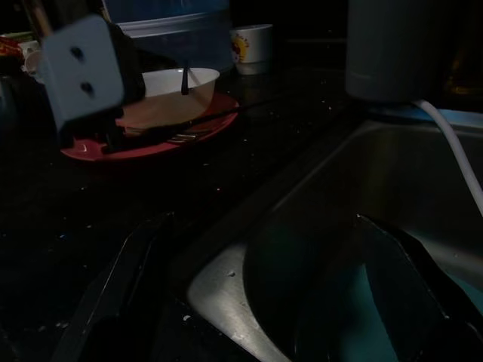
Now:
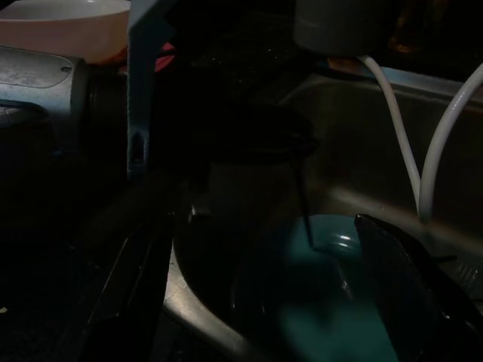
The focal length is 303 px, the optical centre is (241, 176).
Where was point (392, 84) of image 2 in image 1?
[452, 125]
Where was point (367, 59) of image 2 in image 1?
[423, 103]
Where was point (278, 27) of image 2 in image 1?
[330, 80]
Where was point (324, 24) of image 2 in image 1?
[375, 75]
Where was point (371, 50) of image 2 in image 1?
[426, 94]
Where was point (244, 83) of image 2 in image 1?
[302, 133]
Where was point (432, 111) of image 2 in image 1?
out of view
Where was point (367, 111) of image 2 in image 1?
[427, 154]
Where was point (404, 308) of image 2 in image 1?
on the gripper
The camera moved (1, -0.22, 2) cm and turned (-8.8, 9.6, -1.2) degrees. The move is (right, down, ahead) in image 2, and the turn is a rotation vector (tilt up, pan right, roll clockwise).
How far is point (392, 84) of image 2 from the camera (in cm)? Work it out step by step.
Match in image 1: (452, 125)
Lens distortion: small
Corrected for the turn = (452, 125) rotated by (8.8, -9.6, 1.2) degrees = (391, 87)
Shift in y = 87 - 84 = 3 px, too small to triangulate
Depth ≈ 39.0 cm
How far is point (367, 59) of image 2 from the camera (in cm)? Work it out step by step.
Match in image 1: (423, 103)
Lens distortion: small
Corrected for the turn = (423, 103) rotated by (8.8, -9.6, 1.2) degrees = (368, 63)
Shift in y = 63 - 59 = 4 px, too small to triangulate
Depth ≈ 38.4 cm
